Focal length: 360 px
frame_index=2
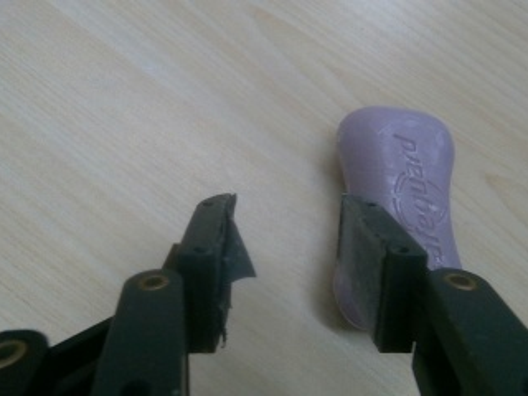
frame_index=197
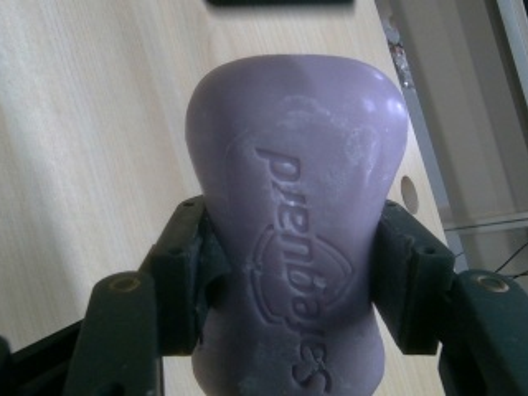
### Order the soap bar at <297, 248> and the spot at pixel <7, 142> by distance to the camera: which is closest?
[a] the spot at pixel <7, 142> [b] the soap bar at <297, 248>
[b]

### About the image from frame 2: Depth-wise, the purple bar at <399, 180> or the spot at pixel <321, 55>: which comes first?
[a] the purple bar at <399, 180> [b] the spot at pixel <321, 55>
[a]

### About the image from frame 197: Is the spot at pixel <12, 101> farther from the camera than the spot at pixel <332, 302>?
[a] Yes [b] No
[a]

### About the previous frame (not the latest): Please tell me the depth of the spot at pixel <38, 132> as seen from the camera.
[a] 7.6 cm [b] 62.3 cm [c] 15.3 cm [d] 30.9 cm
[c]

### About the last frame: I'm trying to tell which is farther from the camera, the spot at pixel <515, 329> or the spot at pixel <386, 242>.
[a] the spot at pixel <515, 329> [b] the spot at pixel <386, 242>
[b]

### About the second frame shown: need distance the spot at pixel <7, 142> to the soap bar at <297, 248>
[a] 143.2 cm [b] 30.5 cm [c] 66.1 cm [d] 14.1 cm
[d]

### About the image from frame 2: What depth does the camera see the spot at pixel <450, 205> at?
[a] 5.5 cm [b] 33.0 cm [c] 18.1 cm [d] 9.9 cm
[c]

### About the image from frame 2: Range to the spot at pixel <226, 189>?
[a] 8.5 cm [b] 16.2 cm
[b]

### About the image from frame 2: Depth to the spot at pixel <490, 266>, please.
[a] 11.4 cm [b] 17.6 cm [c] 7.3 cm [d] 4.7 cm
[b]

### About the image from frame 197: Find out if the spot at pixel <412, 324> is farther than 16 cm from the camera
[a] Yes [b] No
[b]

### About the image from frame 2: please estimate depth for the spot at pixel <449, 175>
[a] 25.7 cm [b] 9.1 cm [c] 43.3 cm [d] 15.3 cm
[d]

